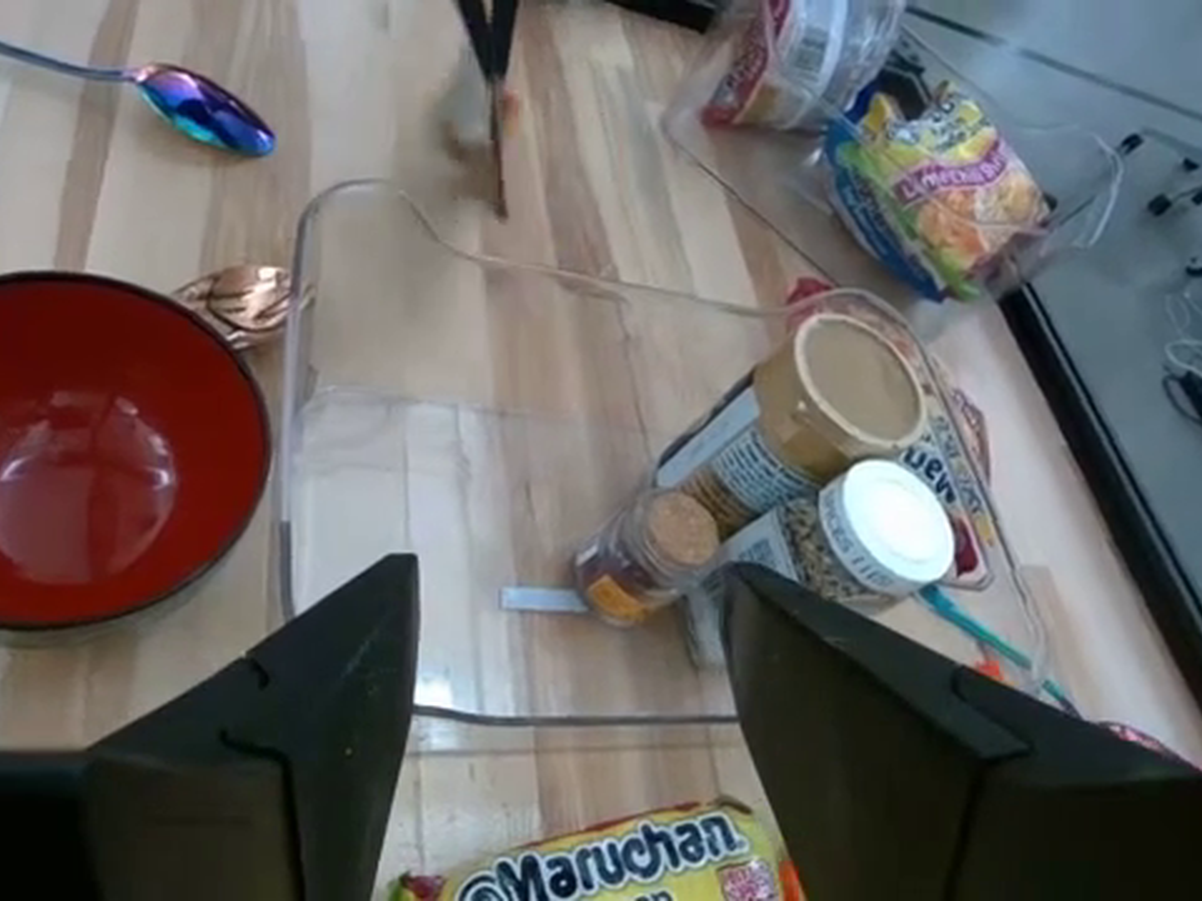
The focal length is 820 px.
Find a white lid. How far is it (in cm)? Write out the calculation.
Location: (885, 521)
Endpoints: (857, 467), (918, 590)
Apparent size = √((918 − 857)² + (590 − 467)²) = 137 px
Physical size ≈ 4.4 cm
Depth = focal length × physical size ÷ apparent size = 820 × 4.4 ÷ 137 = 26.3 cm
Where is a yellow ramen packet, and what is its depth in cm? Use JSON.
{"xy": [689, 852], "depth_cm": 26.1}
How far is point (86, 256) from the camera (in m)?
0.336
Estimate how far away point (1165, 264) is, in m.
2.910
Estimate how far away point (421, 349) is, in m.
0.376
